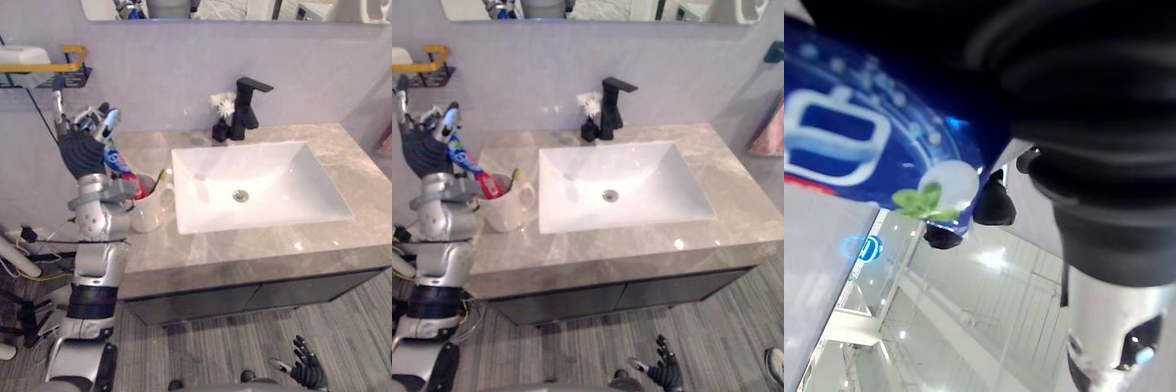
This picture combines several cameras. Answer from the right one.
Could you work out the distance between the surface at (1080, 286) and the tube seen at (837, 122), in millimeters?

91 millimeters

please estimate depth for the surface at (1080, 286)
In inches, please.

3.4 inches

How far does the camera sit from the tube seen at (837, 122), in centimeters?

6.4 centimeters

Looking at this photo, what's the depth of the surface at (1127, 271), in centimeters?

7.4 centimeters

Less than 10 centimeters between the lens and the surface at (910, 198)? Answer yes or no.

yes

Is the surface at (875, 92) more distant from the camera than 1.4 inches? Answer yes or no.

yes

